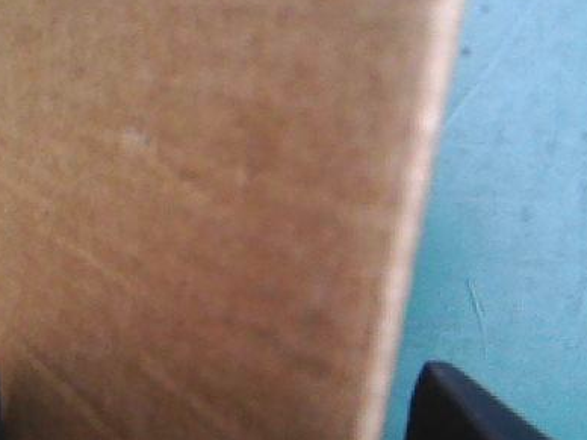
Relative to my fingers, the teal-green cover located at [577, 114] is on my right.
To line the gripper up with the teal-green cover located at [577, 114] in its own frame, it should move 3.1in right and 1.5in up.
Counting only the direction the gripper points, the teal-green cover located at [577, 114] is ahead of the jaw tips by 2.2in.
